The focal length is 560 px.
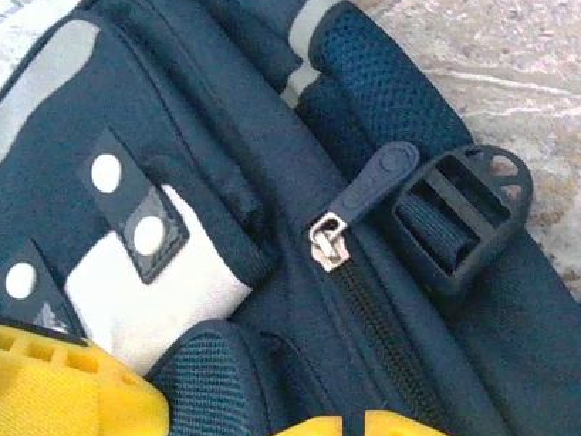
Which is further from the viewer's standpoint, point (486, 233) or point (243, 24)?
point (243, 24)

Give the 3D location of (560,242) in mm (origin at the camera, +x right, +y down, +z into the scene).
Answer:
(86, 8, 169)

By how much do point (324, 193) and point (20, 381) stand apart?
95 millimetres

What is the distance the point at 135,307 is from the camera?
0.612 ft

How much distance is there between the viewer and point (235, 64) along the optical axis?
7.91 inches

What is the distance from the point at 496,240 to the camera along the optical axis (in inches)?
5.48

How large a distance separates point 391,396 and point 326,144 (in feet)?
0.303

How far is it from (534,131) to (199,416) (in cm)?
13.9

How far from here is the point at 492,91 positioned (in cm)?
19.5

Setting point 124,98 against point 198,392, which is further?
point 124,98

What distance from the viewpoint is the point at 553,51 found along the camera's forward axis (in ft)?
0.603

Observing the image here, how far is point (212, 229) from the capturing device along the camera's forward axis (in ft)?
0.570

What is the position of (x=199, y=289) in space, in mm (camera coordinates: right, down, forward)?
(-27, 22, 173)

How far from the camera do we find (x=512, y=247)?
0.477ft

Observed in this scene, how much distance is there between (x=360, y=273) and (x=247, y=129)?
0.067 m

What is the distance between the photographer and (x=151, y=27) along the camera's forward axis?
0.221 m

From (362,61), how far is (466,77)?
49mm

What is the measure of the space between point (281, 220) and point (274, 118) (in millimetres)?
36

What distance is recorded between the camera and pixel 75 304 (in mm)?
205

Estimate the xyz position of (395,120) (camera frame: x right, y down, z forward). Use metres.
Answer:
(0.032, -0.030, 0.168)

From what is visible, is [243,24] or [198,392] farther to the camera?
[243,24]
